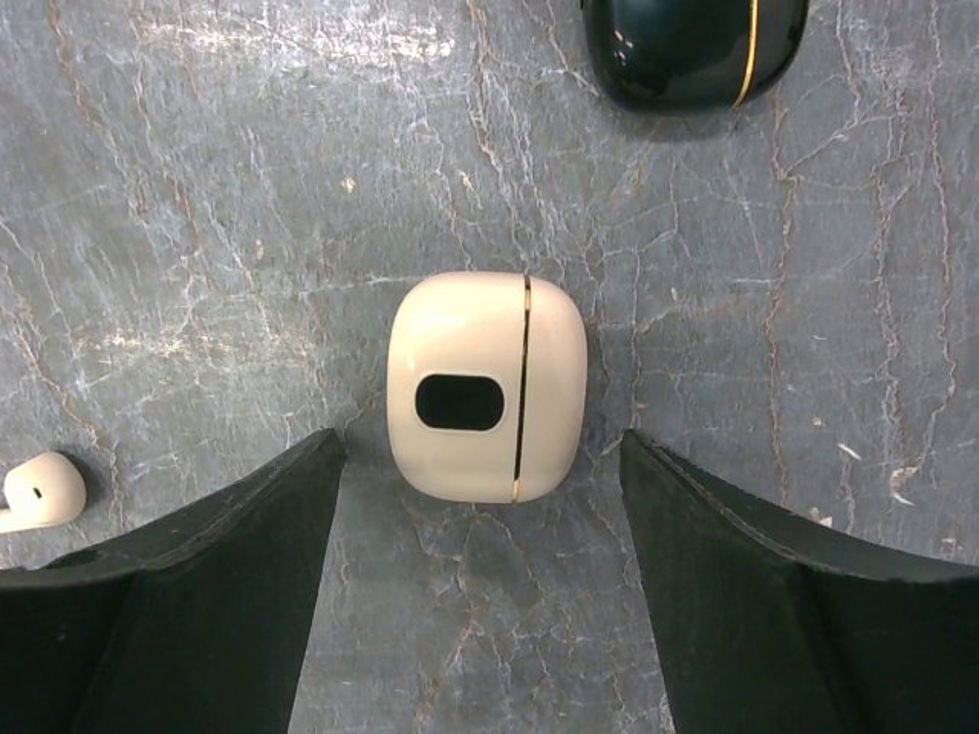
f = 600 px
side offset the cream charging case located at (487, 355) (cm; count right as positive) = 0.2
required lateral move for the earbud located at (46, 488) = left
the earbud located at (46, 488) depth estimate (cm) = 14.2
